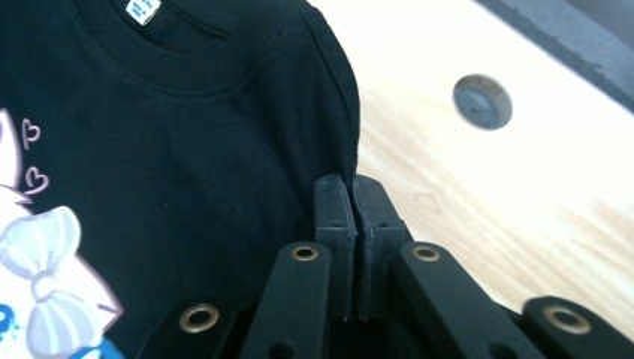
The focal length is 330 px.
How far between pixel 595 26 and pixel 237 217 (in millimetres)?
1522

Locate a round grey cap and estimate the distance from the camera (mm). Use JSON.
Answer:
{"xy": [483, 100], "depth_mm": 252}

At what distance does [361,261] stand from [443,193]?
6.21 inches

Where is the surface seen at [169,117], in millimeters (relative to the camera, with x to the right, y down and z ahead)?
(-71, -30, 158)

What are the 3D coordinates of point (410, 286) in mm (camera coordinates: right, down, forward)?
(18, 21, 64)

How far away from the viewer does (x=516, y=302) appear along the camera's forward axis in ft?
0.667

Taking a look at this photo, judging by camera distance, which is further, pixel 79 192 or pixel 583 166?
pixel 583 166

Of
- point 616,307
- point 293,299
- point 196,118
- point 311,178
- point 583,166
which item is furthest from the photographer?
point 583,166

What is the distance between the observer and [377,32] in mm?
258

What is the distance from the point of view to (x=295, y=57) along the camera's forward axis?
5.07 inches

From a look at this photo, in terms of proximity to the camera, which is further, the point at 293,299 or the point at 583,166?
the point at 583,166

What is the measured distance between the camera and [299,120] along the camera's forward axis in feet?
0.441

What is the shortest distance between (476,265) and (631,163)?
161 mm

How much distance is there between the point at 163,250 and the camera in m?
0.158

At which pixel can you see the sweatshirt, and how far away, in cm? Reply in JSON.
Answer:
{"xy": [329, 112], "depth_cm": 12.3}

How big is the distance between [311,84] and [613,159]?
0.856 ft

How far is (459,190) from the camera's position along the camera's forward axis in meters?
0.223

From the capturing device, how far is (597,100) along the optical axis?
0.265 metres

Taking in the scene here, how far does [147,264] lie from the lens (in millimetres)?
156
